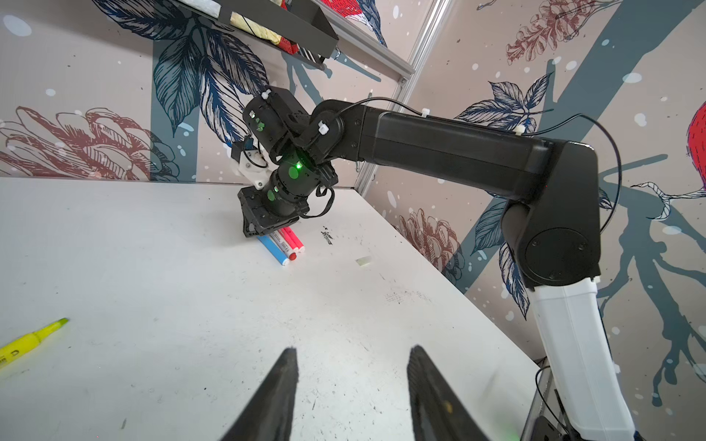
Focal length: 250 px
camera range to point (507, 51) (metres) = 0.62
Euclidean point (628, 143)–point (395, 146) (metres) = 0.54
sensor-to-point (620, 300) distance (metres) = 0.51
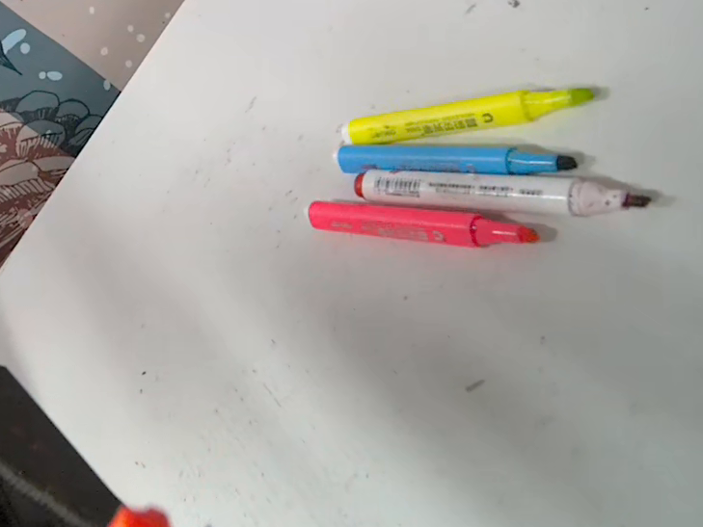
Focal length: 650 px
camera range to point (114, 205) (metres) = 0.52
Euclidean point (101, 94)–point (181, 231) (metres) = 0.28
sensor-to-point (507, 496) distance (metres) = 0.29
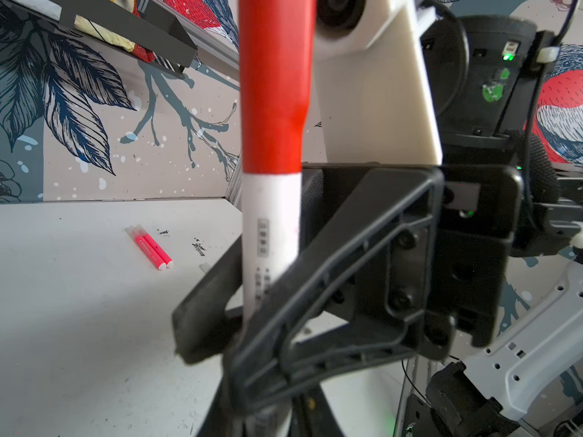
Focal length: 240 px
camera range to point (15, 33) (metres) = 0.36
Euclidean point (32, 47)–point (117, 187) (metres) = 0.30
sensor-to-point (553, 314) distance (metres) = 0.33
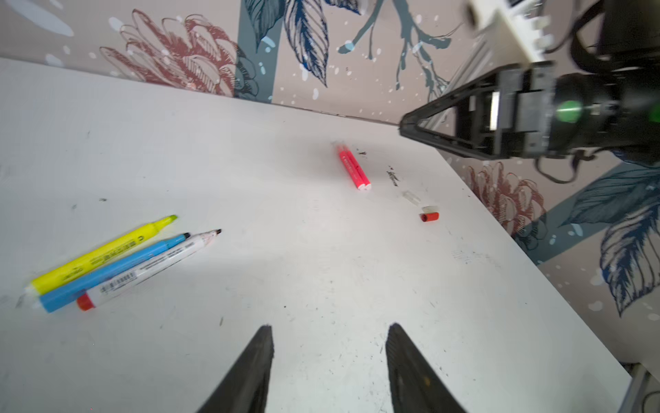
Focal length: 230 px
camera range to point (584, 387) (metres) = 0.37
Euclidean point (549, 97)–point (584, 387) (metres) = 0.48
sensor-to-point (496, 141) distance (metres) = 0.18
